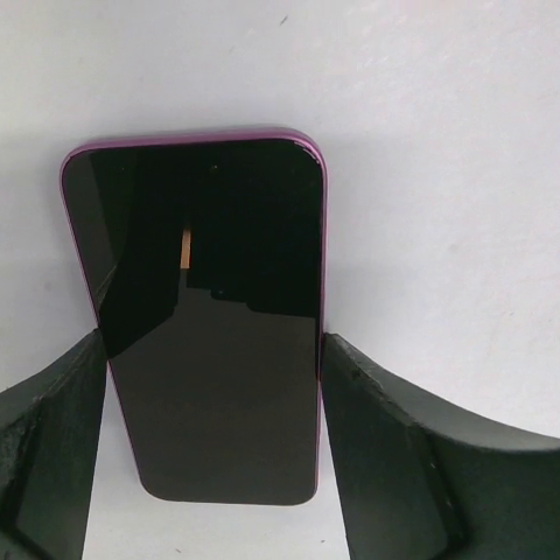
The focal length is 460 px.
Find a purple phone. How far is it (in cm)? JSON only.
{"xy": [200, 228], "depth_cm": 12.5}
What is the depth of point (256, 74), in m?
0.114
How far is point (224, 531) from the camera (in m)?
0.213
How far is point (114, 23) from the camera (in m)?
0.110
